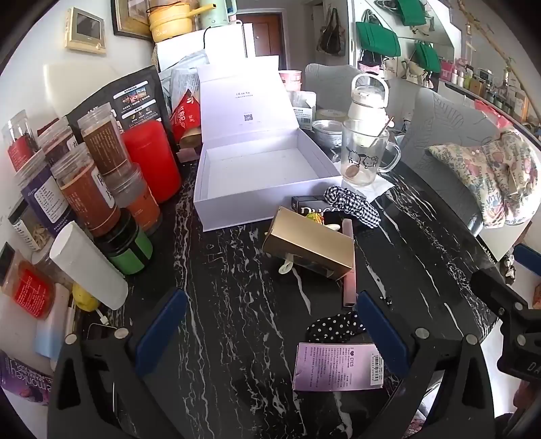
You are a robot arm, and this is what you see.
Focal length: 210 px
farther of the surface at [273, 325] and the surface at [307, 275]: The surface at [307, 275].
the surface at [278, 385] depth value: 16 centimetres.
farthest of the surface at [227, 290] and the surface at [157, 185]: The surface at [157, 185].
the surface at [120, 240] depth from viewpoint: 22 centimetres.
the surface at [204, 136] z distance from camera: 42 centimetres.
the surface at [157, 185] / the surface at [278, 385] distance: 37 centimetres.
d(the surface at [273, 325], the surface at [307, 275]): 7 centimetres.
